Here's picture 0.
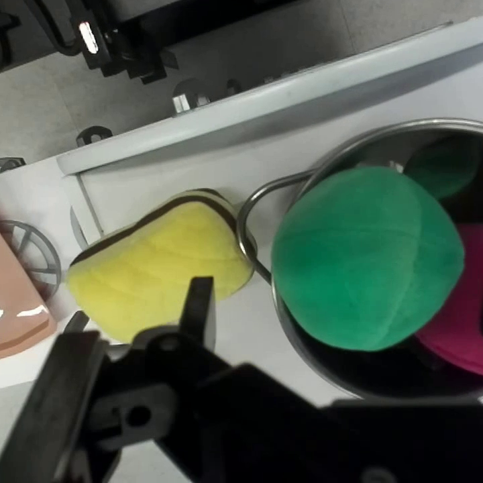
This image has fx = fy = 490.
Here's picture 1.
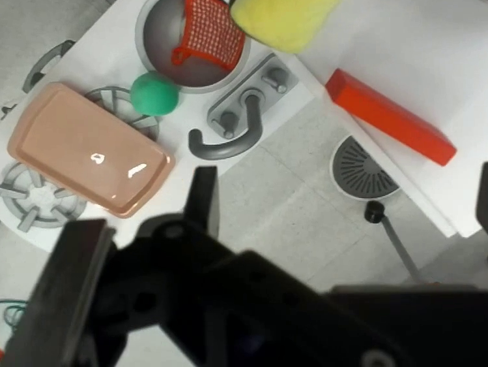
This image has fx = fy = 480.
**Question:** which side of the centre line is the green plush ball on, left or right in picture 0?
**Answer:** right

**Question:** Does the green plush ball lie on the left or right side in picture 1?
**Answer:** left

